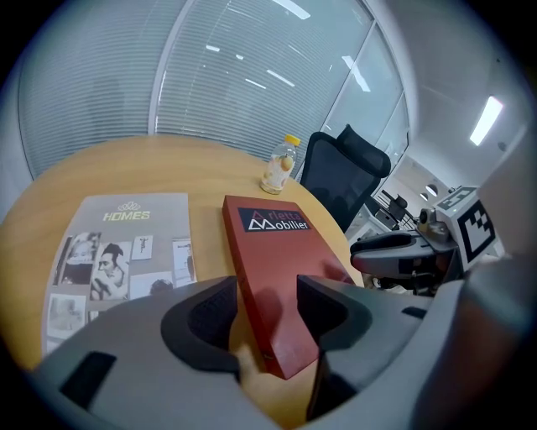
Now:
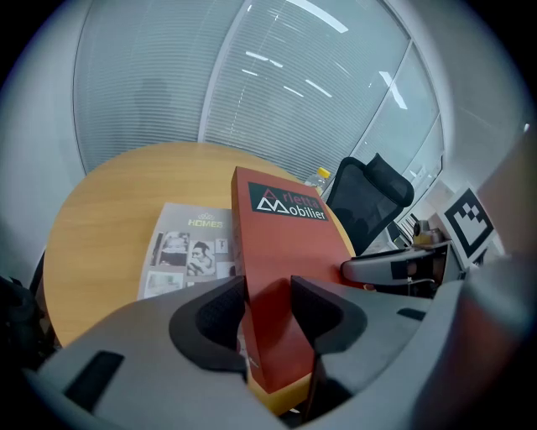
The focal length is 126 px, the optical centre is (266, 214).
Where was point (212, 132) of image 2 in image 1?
[164, 122]
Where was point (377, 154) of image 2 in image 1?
[347, 126]
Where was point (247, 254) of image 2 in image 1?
moved
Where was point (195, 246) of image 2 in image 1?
[105, 251]
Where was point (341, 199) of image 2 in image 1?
[315, 178]
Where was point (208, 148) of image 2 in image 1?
[158, 139]
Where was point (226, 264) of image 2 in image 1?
[145, 277]
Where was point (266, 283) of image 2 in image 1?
moved
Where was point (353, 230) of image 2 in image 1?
[333, 208]
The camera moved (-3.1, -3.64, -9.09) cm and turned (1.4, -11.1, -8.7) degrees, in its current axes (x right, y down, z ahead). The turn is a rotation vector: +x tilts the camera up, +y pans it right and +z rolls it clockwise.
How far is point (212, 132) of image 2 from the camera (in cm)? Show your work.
Same point in image 1: (164, 122)
Lens distortion: too large to triangulate
Depth ≈ 64.3 cm
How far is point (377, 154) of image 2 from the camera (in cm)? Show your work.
Same point in image 1: (347, 126)
Lens distortion: too large to triangulate
Depth ≈ 48.3 cm
